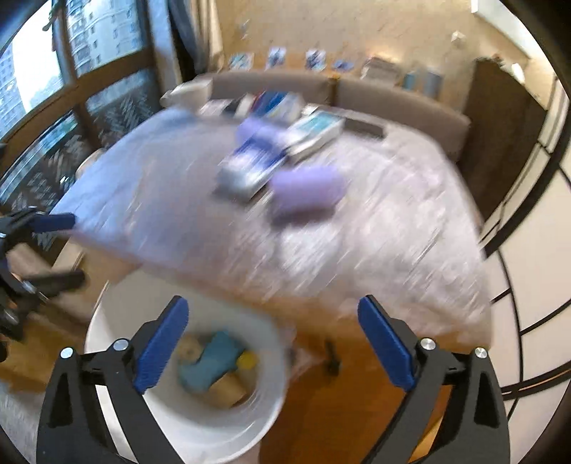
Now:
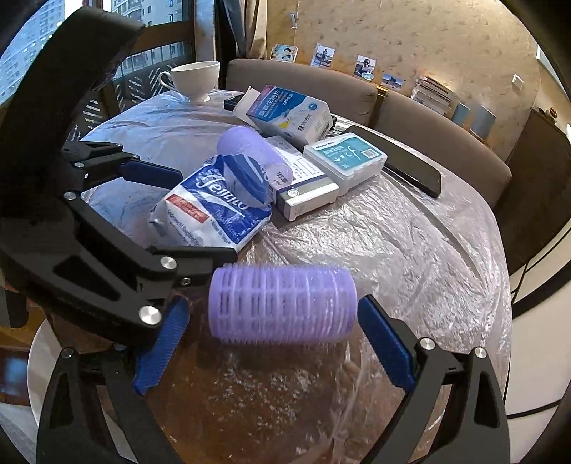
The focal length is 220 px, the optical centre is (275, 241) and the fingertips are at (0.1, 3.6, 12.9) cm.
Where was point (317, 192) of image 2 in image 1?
[301, 148]
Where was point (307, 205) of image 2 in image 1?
[299, 155]
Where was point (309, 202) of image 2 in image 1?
[299, 155]
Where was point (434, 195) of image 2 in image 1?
[380, 139]
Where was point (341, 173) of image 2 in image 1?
[313, 137]
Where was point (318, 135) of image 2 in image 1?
[298, 117]
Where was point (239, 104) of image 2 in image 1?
[239, 107]
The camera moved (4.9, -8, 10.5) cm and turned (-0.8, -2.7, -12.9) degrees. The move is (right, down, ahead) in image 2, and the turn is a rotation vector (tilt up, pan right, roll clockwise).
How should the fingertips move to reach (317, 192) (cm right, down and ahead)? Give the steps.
In image 1: (301, 148)
Lens distortion: too large to triangulate
Estimated depth ~ 16.5 cm
Right of the camera ~ 3.3 cm
Down from the camera ~ -3.8 cm
Offset = (right, down, depth) - fingertips = (3.3, -3.8, 16.5) - (0.1, 3.6, 12.9) = (3.2, -7.4, 3.6) cm
Would closing now pinch that exact spot? no
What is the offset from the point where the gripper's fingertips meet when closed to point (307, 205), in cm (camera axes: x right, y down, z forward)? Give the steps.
In image 1: (299, 155)
Lens distortion: too large to triangulate
Estimated depth ~ 16.4 cm
Right of the camera = (x - centre x) * depth / focal length = (307 - 275) * 16.4 / 220 = 2.4 cm
Down from the camera = (y - centre y) * depth / focal length = (205 - 241) * 16.4 / 220 = -2.7 cm
Offset = (right, down, depth) - fingertips = (2.4, -2.7, 16.4) - (0.1, 3.6, 12.9) = (2.3, -6.3, 3.5) cm
Would closing now pinch that exact spot? no
